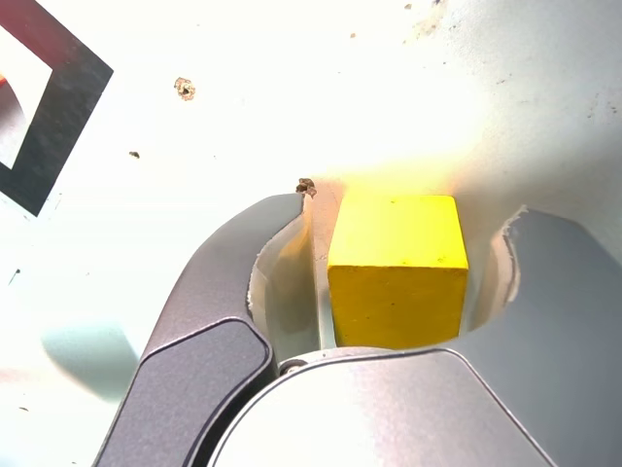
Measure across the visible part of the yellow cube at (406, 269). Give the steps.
True span ~ 3.8 cm
Edge pixels: (327, 265), (467, 273)
Span in the image = sqrt((467 - 327)**2 + (273 - 265)**2) = 140 px
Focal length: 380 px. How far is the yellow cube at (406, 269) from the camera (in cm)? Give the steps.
Depth = focal length * true span / span in the image = 380 * 3.8 / 140 = 10.3 cm
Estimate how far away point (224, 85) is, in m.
0.13
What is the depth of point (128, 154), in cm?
15.1
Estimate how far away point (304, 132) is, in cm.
12.9
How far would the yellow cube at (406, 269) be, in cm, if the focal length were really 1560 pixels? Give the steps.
Depth = focal length * true span / span in the image = 1560 * 3.8 / 140 = 42.3 cm
